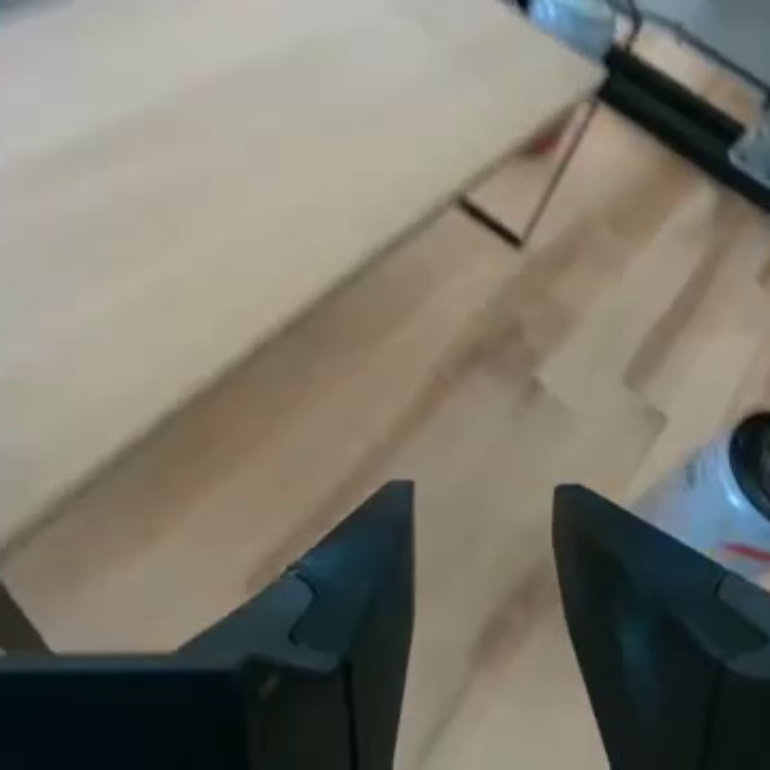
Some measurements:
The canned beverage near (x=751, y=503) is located 18 cm from the end effector's fingertips.
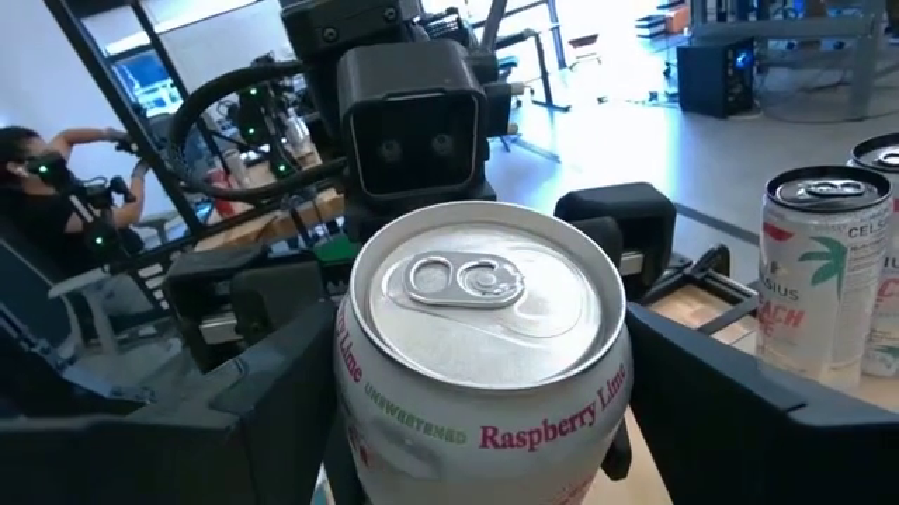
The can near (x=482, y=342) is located 3 cm from the end effector's fingertips.
